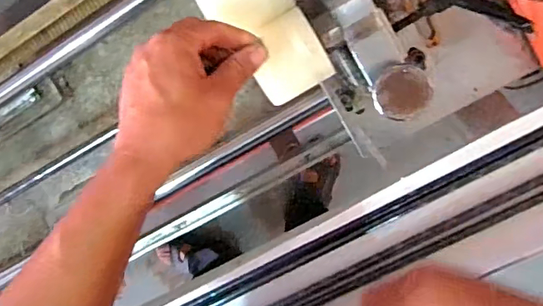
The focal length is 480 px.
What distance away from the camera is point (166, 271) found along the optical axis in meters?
1.510

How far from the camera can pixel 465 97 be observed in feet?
1.912

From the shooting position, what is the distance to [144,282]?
1.483 meters

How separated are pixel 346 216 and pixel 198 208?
0.265m

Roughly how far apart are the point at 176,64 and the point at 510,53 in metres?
0.414

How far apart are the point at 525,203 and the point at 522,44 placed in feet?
0.623

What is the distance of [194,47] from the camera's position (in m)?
0.341

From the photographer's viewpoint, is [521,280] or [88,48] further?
[521,280]

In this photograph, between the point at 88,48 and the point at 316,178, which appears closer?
the point at 88,48

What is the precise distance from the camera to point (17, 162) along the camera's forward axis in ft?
2.375

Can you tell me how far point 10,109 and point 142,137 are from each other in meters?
0.483

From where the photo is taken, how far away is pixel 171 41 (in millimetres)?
332

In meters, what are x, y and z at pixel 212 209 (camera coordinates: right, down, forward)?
(-0.096, 0.087, 0.751)

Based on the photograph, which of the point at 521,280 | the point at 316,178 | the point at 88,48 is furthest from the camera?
the point at 521,280

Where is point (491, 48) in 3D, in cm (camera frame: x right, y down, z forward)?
(24.1, -11.8, 56.7)

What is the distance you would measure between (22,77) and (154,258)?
0.956 metres

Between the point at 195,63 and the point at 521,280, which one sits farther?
the point at 521,280

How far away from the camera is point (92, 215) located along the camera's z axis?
30.0cm

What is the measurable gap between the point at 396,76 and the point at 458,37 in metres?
0.196

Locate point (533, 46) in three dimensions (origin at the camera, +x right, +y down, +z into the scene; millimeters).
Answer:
(280, -118, 558)

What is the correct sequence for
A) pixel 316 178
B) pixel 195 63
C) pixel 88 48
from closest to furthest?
1. pixel 195 63
2. pixel 88 48
3. pixel 316 178

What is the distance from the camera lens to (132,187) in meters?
0.308

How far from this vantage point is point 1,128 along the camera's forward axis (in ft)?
2.289
